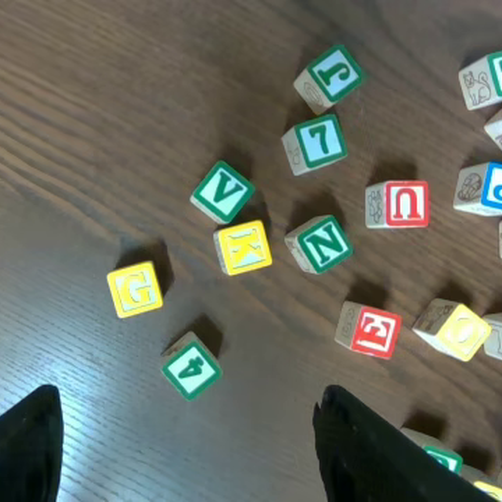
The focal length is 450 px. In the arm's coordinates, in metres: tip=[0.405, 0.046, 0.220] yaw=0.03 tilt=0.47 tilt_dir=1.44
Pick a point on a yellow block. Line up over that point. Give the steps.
Yellow block: at (134, 285)
Spot straight below the gripper: (159, 306)
Gap right in the image ≈ -0.017 m
Gap up in the image ≈ 0.014 m
Image right, in the arm's axes = (cos(yaw), sin(yaw)) = (cos(0.03), sin(0.03)) = (1.000, 0.030)
Image up, in the arm's axes = (-sin(yaw), cos(yaw)) = (-0.030, 1.000)
Move = gap right · image right + gap up · image up = -0.017 · (1.000, 0.030) + 0.014 · (-0.030, 1.000) = (-0.017, 0.013) m
Target = tip + move = (0.405, 0.046) + (-0.017, 0.013) = (0.388, 0.059) m
Distance to move = √((-0.017)² + 0.013²) = 0.021 m
Lined up to begin with (within 0.02 m)? 0.021 ≥ 0.02, so no
